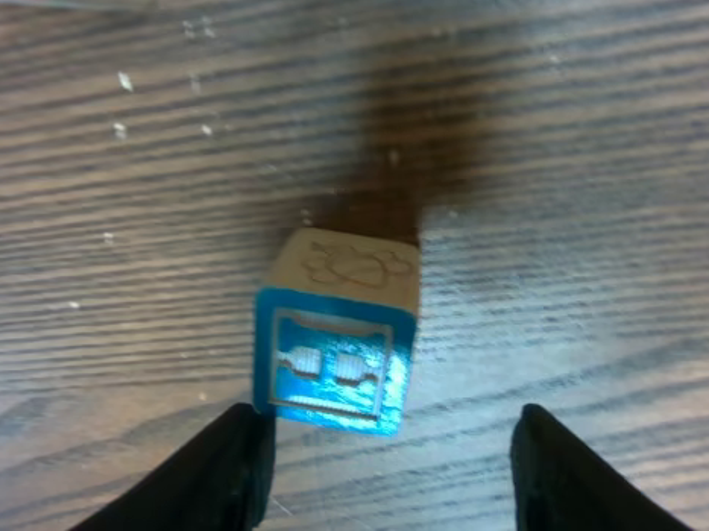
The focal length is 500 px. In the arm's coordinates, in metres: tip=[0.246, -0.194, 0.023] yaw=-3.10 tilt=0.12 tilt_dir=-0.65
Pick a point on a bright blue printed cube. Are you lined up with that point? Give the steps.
Bright blue printed cube: pixel (336, 349)
Spot straight below the gripper: (370, 433)
Gap right in the image ~ -0.006 m
Gap up in the image ~ 0.019 m
Image right, in the arm's axes = (cos(yaw), sin(yaw)) = (cos(-3.10), sin(-3.10)) = (-0.999, -0.042)
Image up, in the arm's axes = (-sin(yaw), cos(yaw)) = (0.042, -0.999)
Move = gap right * image right + gap up * image up = -0.006 * (-0.999, -0.042) + 0.019 * (0.042, -0.999) = (0.007, -0.019) m
Target = tip + move = (0.246, -0.194) + (0.007, -0.019) = (0.253, -0.213) m
Distance to move = sqrt(0.007**2 + (-0.019)**2) = 0.02025 m
Lined up (within 0.02 m)? 0.02025 >= 0.02, so no
